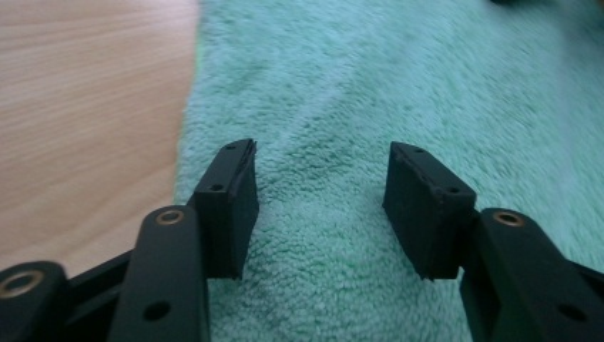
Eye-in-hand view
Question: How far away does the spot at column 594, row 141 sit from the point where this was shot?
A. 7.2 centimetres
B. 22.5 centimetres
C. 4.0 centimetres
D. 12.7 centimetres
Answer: D

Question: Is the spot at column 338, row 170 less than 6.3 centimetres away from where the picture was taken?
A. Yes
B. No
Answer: B

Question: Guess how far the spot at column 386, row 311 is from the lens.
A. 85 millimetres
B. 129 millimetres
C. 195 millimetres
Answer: A

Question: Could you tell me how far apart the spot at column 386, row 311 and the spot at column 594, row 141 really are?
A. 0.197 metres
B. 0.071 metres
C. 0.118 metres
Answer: C

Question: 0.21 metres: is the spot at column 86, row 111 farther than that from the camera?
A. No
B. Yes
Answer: A

